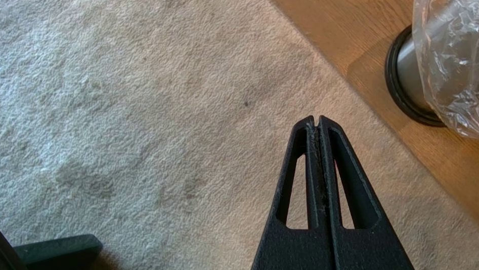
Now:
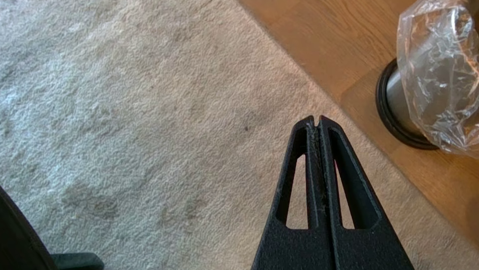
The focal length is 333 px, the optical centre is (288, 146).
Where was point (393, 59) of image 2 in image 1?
[406, 28]
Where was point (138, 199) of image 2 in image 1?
[135, 178]
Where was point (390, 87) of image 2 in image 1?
[401, 59]
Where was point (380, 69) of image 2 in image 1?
[390, 38]
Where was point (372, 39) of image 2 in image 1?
[382, 5]
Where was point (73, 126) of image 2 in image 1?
[62, 102]
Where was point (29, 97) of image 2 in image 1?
[13, 69]
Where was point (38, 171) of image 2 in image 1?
[29, 149]
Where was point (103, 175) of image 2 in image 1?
[97, 153]
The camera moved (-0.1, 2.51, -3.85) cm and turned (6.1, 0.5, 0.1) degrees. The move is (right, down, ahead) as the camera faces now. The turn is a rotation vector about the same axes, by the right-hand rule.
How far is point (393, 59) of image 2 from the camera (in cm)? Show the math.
In image 1: (406, 28)
Lens distortion: small
Without the rotation = (406, 28) rotated by (-6.1, -0.5, -0.1) degrees = (399, 67)
Disparity in y = 67 − 59 = 8 px, too small to triangulate
Estimated depth ≈ 75.5 cm
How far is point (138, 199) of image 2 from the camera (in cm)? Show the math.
In image 1: (135, 178)
Lens distortion: small
Without the rotation = (135, 178) rotated by (-6.1, -0.5, -0.1) degrees = (129, 215)
Disparity in y = 215 − 199 = 16 px
Pixels from centre = 215 − 146 = 69 px
Depth = (focal length × move down − pixels from centre × move ahead) / disparity = (333 × 2.51 − 69 × (-3.85)) / 16 = (835.83 − (-265.65)) / 16 = 1101.48 / 16 = 68.8 cm
